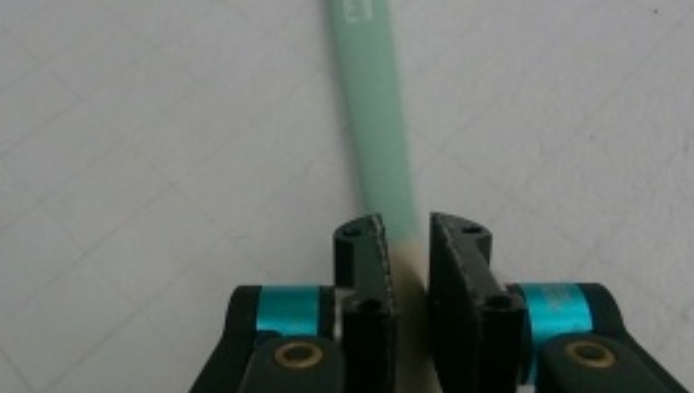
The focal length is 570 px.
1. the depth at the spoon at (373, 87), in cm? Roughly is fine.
Its depth is about 14 centimetres.
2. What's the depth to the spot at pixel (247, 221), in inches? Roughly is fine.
5 inches from the camera.
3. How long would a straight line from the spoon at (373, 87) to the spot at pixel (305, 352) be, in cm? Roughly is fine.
The distance is about 9 centimetres.
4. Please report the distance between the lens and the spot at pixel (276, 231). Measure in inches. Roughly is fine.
Close to 5 inches.
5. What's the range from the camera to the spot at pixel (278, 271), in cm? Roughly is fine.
Roughly 12 centimetres.
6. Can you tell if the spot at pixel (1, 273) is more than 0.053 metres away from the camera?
yes
